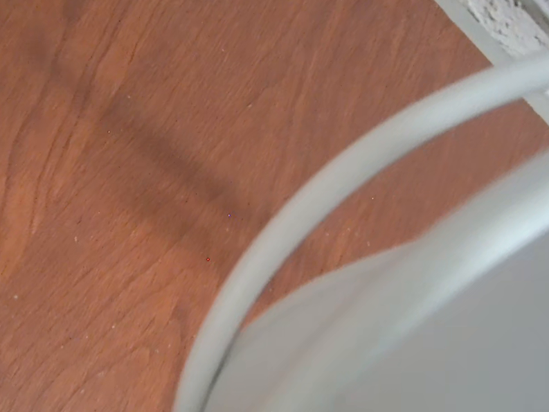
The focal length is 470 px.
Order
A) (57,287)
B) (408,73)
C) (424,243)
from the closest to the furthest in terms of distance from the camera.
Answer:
(424,243) → (57,287) → (408,73)

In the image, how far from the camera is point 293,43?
273 mm

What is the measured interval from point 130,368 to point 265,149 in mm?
127

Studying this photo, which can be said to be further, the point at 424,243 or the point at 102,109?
the point at 102,109

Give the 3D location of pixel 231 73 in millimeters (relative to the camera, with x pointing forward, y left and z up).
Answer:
(250, 25, 66)

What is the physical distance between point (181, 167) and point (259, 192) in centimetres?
4.6

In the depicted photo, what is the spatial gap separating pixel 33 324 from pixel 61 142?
77mm

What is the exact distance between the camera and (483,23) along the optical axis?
1.273 ft

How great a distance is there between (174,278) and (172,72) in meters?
0.10

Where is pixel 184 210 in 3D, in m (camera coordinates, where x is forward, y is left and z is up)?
(0.231, 0.047, -0.003)

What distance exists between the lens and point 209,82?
243mm

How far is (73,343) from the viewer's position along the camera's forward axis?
0.654 ft

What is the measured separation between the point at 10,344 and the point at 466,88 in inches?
7.53

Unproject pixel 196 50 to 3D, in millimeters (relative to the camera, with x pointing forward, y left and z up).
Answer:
(239, 42, 75)

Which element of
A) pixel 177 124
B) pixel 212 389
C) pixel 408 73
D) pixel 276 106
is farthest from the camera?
pixel 408 73

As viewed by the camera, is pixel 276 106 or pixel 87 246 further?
pixel 276 106

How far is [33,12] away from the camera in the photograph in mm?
195

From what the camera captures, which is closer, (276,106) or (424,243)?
(424,243)

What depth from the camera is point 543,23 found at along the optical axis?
37.5 cm

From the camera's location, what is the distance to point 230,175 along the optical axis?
0.25m

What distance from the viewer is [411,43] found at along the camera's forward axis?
32.4 cm

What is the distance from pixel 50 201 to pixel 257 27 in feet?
0.47

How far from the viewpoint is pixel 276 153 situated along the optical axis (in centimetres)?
26.4
